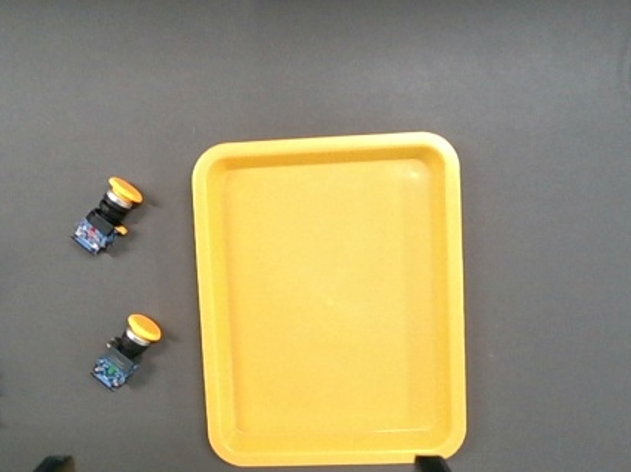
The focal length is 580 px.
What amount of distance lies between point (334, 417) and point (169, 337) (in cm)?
19.7

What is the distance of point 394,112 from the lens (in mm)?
602

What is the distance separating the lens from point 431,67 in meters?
0.60

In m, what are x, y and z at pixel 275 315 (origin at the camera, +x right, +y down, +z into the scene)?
(-0.043, 0.085, 0.605)

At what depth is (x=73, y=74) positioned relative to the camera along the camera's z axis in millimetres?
603

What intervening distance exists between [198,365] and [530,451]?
0.36m

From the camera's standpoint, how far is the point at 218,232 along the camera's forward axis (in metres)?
0.60

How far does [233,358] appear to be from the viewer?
0.61 m

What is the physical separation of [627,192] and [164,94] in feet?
1.58

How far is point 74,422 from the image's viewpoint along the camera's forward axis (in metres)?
0.61

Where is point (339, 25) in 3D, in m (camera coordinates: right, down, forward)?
(0.023, -0.212, 0.601)

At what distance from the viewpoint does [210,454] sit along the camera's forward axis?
610 millimetres

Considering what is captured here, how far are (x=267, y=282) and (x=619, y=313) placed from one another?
1.187 ft

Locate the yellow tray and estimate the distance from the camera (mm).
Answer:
[328,299], 604 mm

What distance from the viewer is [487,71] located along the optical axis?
0.60 metres
